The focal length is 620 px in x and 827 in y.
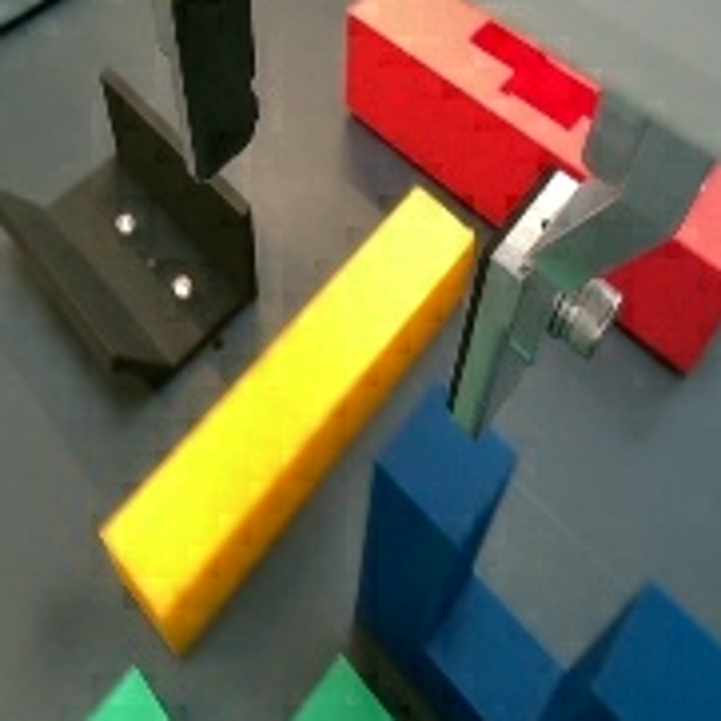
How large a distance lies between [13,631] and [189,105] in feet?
0.66

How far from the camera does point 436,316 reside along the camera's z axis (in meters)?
0.31

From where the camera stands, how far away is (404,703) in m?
0.24

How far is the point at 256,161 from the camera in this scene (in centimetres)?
38.1

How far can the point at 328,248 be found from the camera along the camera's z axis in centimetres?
35.1

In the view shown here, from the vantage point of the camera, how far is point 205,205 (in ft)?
1.02

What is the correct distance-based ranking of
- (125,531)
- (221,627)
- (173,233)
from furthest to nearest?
(173,233), (221,627), (125,531)

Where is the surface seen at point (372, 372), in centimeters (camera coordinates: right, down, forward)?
(0.5, 0.4, 27.6)

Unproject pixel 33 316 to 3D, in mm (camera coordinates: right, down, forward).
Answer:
(-174, -18, 316)

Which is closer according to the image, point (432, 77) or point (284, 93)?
point (432, 77)

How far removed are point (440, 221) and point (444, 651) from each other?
0.16 m

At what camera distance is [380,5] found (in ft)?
1.20

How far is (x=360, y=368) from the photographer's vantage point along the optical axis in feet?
0.88

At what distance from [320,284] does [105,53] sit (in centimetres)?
21.9

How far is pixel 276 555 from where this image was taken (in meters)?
0.27

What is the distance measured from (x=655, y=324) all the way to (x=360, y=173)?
173 millimetres

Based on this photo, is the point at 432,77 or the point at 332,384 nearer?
the point at 332,384

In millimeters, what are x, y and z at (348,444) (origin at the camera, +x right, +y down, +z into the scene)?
(-6, 30, 295)

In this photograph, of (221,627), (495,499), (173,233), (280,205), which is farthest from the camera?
(280,205)

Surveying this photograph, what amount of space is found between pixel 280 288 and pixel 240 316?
25mm

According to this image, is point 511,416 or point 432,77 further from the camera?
point 432,77

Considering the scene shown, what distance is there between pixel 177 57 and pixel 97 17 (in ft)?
1.24

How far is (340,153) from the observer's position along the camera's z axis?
15.28 inches
